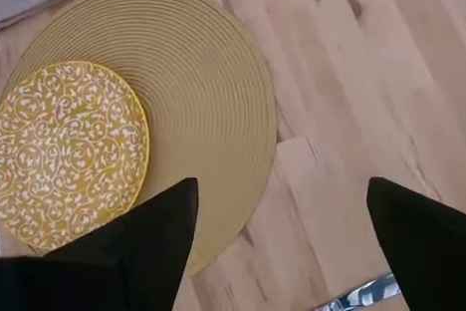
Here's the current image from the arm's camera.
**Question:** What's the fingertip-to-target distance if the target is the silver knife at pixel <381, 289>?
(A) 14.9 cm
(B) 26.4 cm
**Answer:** B

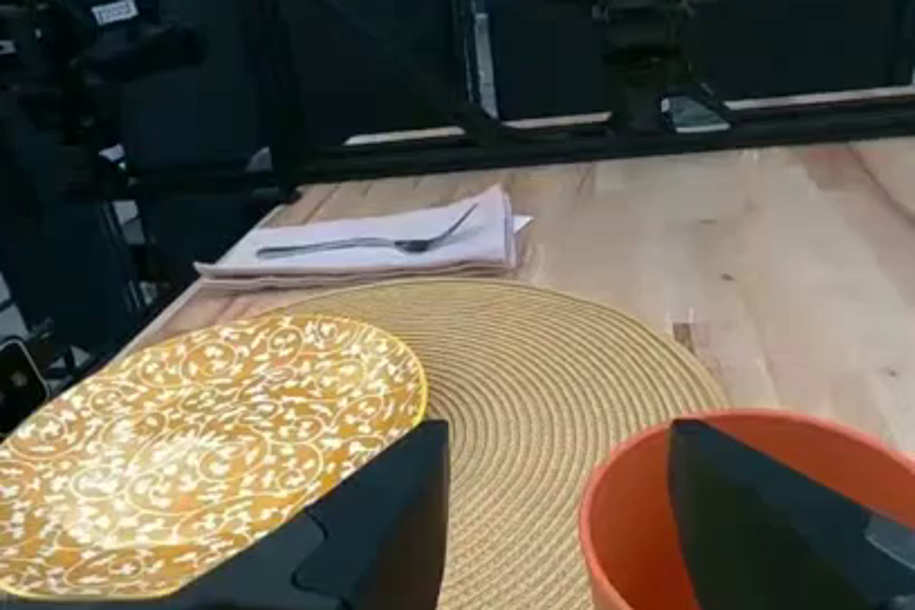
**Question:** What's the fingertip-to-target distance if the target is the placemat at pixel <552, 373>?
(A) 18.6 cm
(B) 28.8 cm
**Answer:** B

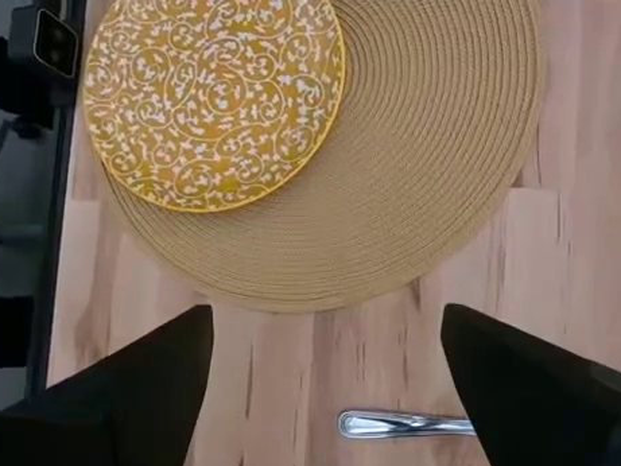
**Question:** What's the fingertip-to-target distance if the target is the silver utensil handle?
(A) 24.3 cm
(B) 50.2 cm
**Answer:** A

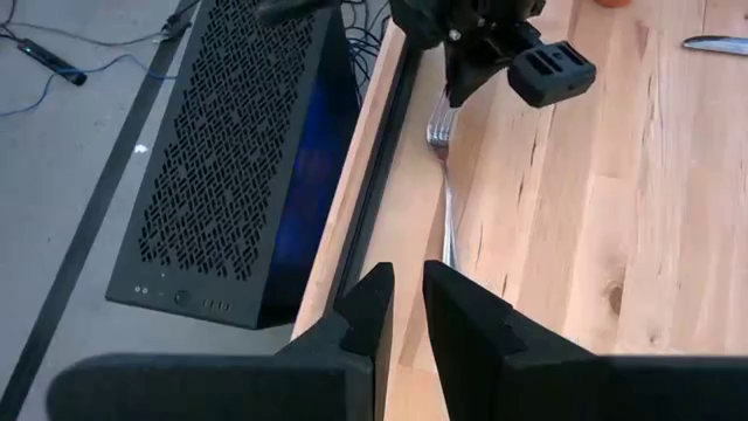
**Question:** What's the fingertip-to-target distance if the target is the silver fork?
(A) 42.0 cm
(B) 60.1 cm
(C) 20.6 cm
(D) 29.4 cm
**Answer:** D

